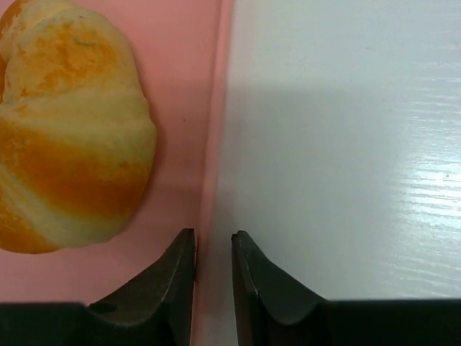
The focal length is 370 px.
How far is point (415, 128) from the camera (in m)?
0.129
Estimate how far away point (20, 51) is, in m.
0.135
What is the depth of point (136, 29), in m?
0.164
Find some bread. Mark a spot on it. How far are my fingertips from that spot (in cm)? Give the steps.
Where the fingertips would meet: pixel (213, 237), depth ≈ 14.9 cm
Bread: pixel (49, 164), depth ≈ 12.6 cm
Forward = object depth - fingertip depth = 12.6 - 14.9 = -2.3 cm
Right of the fingertips ≈ -5.6 cm
Down from the fingertips ≈ -2.8 cm
Total distance = sqrt(forward^2 + right^2 + down^2) = sqrt((-2.3)^2 + (-5.6)^2 + (-2.8)^2) = 6.7 cm
